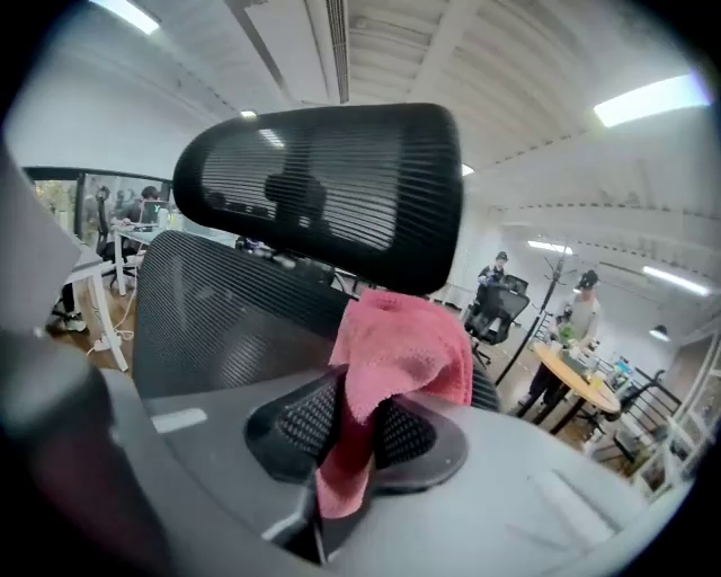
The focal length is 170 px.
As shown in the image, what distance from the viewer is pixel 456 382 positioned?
8.9 cm

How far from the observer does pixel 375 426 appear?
0.083 meters

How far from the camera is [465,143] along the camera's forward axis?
5.817ft

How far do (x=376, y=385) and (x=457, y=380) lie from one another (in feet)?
0.173

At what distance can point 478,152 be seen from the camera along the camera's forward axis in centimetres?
184.1

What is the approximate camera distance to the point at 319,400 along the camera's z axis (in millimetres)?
71

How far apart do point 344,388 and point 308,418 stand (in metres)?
0.030

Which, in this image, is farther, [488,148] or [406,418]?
[488,148]

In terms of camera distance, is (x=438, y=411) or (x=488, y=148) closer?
(x=438, y=411)

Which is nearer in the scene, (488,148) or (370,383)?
(370,383)

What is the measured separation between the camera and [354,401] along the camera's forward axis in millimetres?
81

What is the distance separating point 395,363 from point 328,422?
0.163ft

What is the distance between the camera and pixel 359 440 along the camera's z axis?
0.081 m

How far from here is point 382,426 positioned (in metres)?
0.083

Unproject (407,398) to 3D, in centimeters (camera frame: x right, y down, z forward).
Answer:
(2.3, 5.6, 7.4)

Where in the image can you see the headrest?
(326, 187)

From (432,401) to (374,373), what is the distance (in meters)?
0.032

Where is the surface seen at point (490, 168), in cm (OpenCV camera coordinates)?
(207.8, -190.3, 201.4)

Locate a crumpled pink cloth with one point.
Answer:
(401, 344)
